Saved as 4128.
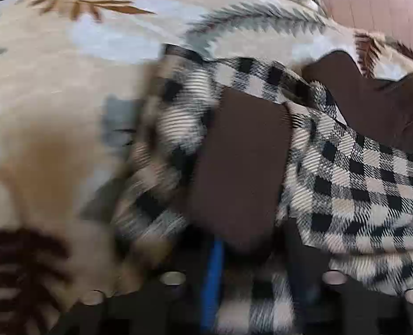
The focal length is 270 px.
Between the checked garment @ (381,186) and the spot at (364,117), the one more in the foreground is the checked garment @ (381,186).
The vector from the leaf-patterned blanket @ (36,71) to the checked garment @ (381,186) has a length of 260 millimetres.
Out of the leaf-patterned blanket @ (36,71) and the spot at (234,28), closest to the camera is the leaf-patterned blanket @ (36,71).
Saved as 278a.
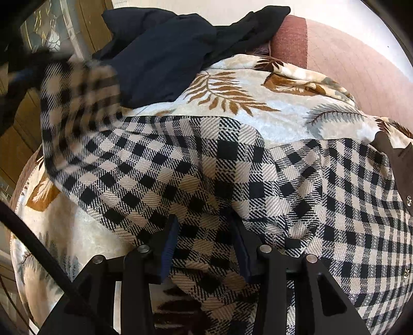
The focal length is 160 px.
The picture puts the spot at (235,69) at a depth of 263 millimetres.
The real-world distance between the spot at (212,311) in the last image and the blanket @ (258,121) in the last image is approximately 205 millimetres.
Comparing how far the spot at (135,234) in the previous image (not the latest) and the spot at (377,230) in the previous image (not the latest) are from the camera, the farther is the spot at (377,230) in the previous image (not the latest).
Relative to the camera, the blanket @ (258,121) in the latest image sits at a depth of 184 millimetres.
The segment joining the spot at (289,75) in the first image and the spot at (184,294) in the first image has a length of 170 millimetres.
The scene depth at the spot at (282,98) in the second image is 220 millimetres.
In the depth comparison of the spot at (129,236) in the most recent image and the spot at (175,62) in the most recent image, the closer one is the spot at (129,236) in the most recent image.
